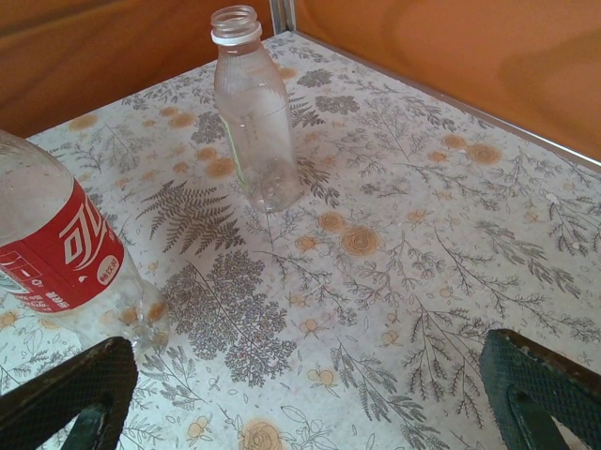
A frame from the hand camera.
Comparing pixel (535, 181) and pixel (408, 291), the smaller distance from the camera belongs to pixel (408, 291).
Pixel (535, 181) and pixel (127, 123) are 57.8 cm apart.
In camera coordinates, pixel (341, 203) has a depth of 41.4 cm.
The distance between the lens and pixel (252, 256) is 37.8 cm.
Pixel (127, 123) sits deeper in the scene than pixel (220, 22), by 29.2 cm.
